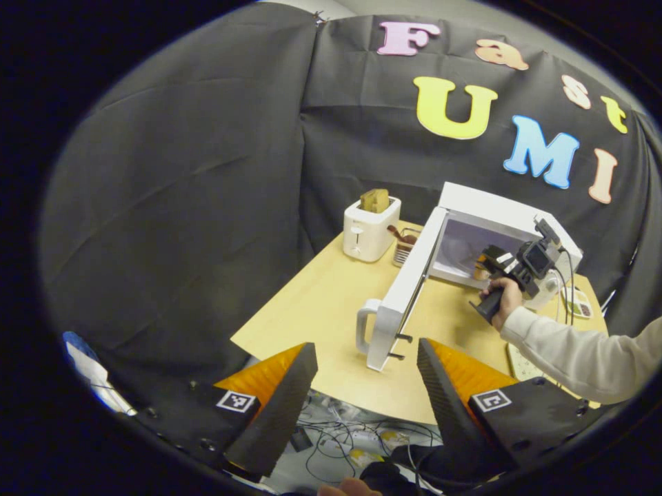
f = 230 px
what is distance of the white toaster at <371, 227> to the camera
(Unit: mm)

638 mm.

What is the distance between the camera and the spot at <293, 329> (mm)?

495 mm.

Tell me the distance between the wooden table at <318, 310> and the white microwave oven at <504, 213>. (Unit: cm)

60.1 cm.

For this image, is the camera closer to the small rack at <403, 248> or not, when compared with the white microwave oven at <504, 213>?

No.

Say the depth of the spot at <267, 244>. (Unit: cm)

98.7 cm.

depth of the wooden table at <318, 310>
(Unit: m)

0.548 m.

